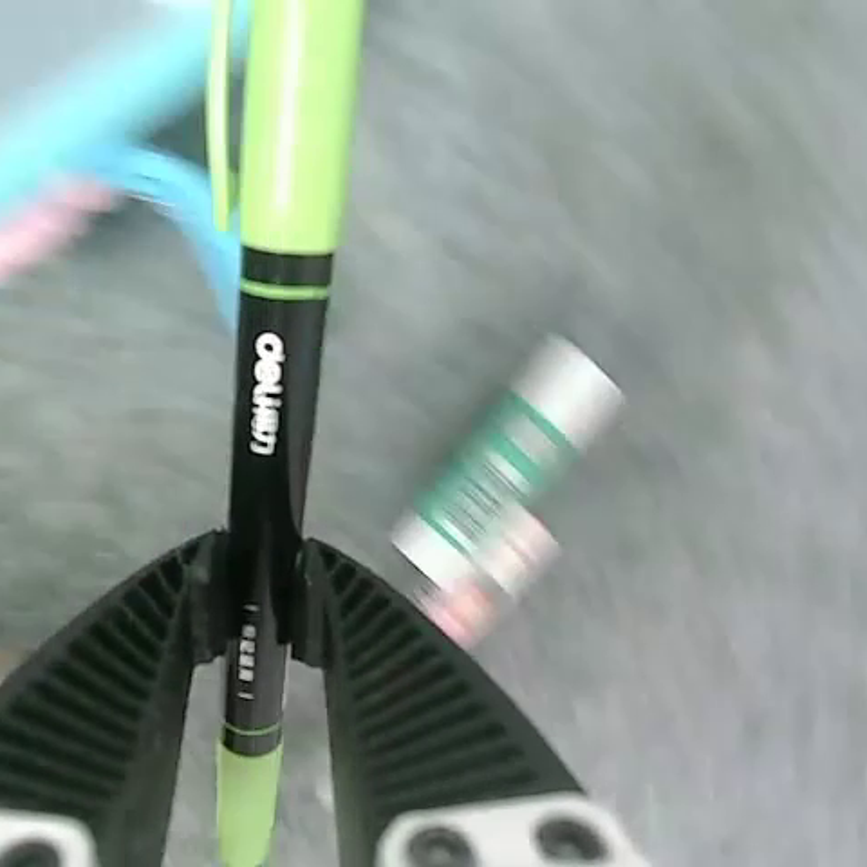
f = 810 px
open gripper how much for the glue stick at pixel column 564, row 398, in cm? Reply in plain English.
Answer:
Somewhere near 2.9cm.
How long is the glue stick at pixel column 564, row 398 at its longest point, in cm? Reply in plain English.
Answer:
I'd put the glue stick at pixel column 564, row 398 at 8.6cm.
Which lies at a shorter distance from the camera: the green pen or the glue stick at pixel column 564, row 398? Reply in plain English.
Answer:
The green pen is in front.
